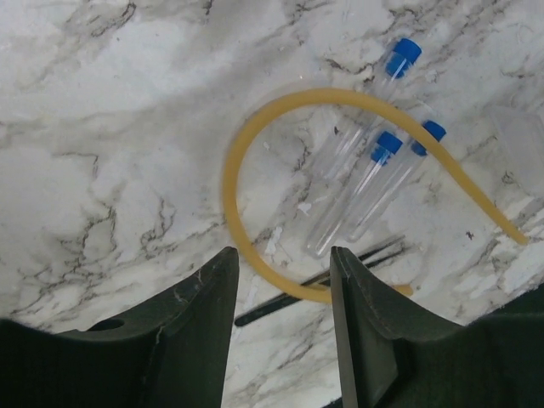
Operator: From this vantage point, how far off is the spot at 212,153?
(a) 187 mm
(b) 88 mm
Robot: (a) 187 mm
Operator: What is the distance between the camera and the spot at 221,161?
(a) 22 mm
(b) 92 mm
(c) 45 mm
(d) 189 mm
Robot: (d) 189 mm
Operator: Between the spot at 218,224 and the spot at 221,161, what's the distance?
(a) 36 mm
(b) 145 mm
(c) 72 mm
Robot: (a) 36 mm
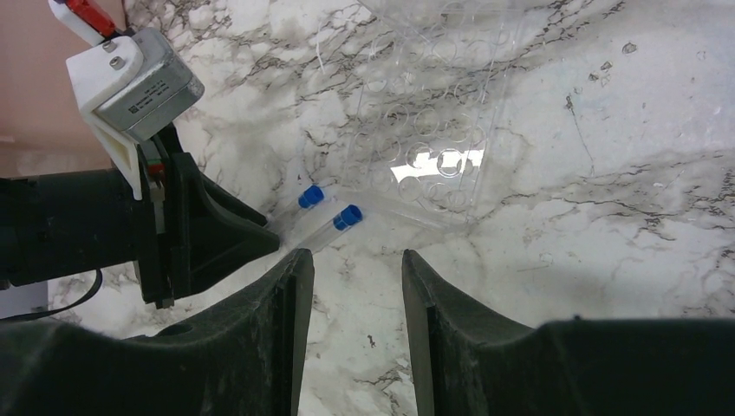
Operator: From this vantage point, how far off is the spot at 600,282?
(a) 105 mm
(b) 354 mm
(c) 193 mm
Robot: (c) 193 mm
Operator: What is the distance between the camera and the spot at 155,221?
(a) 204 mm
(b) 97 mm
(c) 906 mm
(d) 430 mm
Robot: (a) 204 mm
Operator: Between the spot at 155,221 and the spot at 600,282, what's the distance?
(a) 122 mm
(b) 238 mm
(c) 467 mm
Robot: (b) 238 mm
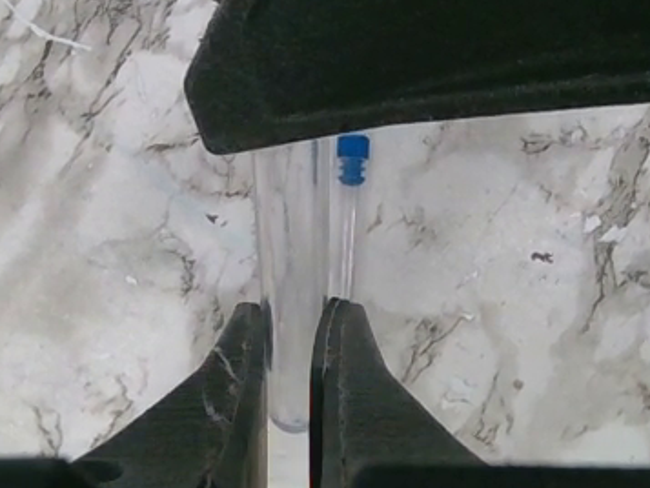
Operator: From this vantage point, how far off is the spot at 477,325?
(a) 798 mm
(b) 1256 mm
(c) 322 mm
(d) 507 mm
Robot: (c) 322 mm
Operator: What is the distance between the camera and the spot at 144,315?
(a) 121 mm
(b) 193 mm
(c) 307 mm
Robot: (c) 307 mm
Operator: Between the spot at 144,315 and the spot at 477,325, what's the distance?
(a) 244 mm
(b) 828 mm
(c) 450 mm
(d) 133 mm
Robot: (d) 133 mm
